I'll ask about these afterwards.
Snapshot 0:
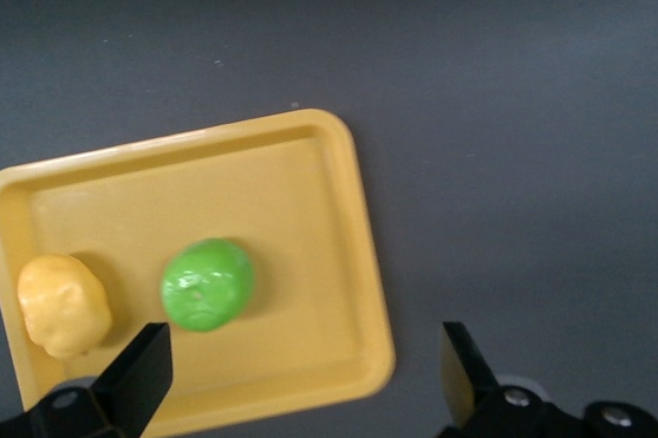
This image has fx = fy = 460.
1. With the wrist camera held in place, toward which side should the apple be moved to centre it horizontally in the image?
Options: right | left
right
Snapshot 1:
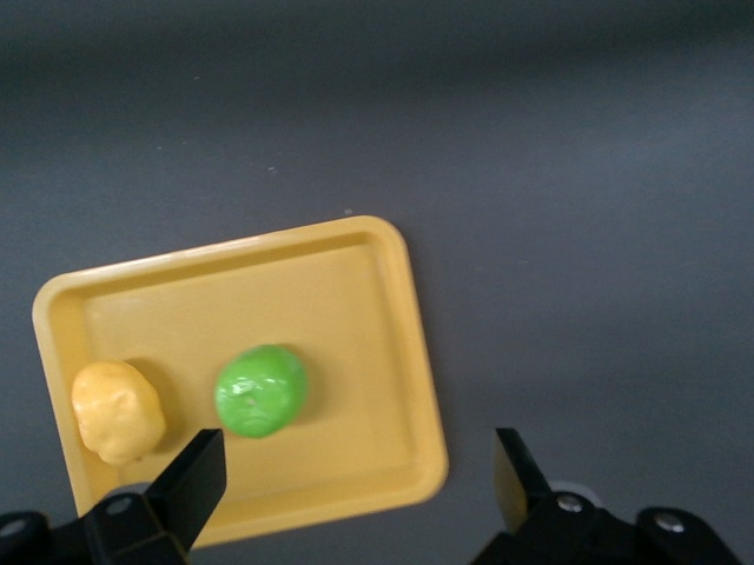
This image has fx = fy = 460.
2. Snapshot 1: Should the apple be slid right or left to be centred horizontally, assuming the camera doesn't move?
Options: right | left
right
